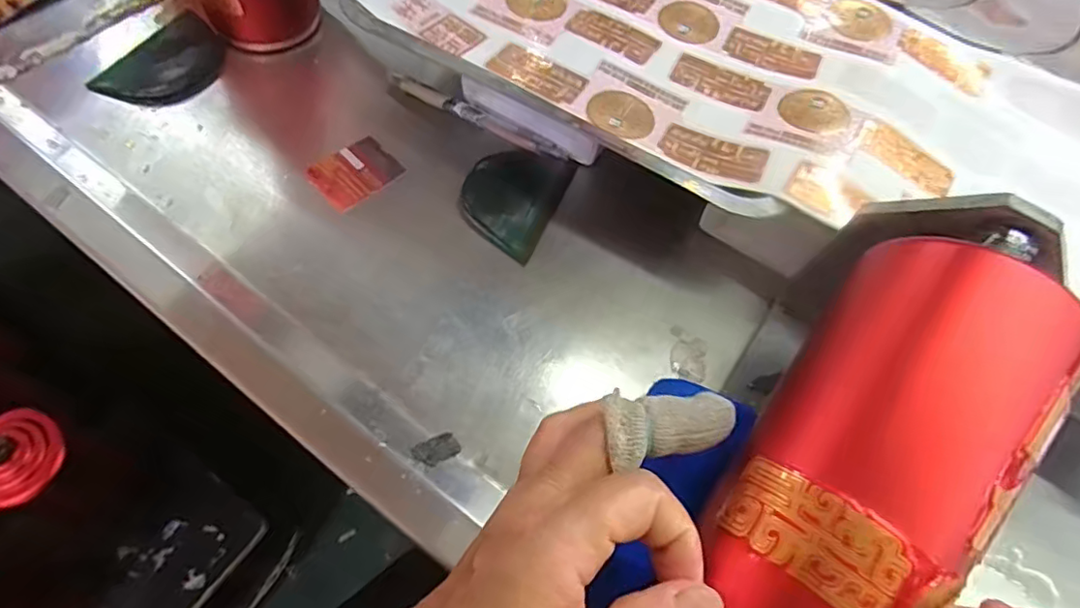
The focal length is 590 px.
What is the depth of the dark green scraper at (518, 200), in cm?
37.1
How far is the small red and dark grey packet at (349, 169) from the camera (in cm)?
37.9
